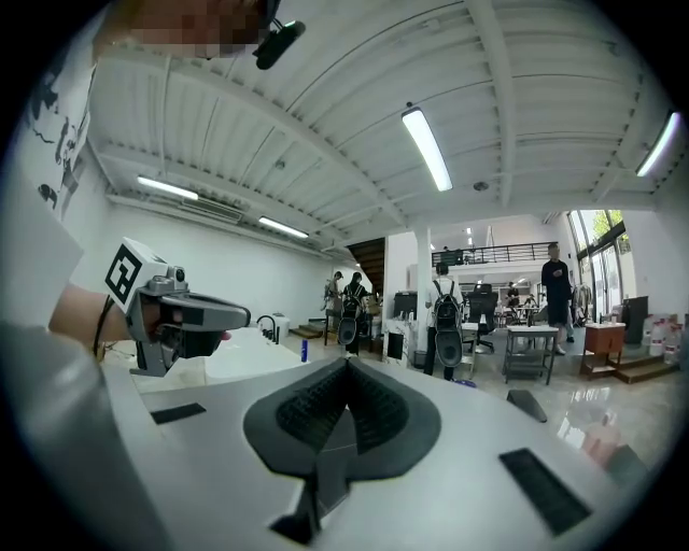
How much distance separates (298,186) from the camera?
2625mm

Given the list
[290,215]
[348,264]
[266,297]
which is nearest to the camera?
[290,215]

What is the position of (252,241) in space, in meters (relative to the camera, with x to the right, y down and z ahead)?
(-2.681, -1.005, 4.128)

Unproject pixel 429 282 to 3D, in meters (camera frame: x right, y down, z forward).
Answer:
(1.537, 0.098, 2.904)

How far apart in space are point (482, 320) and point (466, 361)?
75.5 cm

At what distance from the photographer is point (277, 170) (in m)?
2.208

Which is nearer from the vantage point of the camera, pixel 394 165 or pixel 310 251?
pixel 394 165

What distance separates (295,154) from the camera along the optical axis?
1910mm

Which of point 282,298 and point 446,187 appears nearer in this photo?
point 446,187

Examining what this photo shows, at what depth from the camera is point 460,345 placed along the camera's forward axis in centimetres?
167.3

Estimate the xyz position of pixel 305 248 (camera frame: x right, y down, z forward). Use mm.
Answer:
(-1352, -925, 4991)

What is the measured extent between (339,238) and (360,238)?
0.588m

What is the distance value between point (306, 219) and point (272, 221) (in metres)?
0.767

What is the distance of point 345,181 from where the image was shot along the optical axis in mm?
2479

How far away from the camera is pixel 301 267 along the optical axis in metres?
5.290

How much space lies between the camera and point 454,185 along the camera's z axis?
7.240ft

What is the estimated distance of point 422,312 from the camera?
9.387 feet

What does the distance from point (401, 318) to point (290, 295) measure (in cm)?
350.1

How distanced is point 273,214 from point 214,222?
1467 mm

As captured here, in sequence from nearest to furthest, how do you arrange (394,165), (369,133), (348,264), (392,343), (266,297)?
(369,133) → (394,165) → (392,343) → (266,297) → (348,264)

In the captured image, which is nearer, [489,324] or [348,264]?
[489,324]

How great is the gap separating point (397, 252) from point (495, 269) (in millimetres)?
6371

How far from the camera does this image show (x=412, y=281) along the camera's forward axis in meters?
4.486
